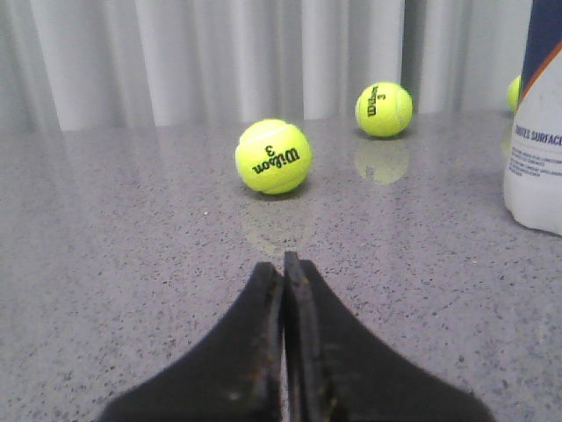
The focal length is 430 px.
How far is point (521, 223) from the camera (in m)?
0.318
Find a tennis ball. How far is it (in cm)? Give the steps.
Position in the image: (274, 153)
Edges: (239, 144), (308, 169)
Size in the image = √((308 − 239)² + (169 − 144)²) = 73 px
Real size ≈ 6.3 cm
Depth = focal length × real size ÷ size in the image = 430 × 6.3 ÷ 73 = 37.1 cm
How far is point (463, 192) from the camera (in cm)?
37.5
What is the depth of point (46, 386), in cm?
20.3
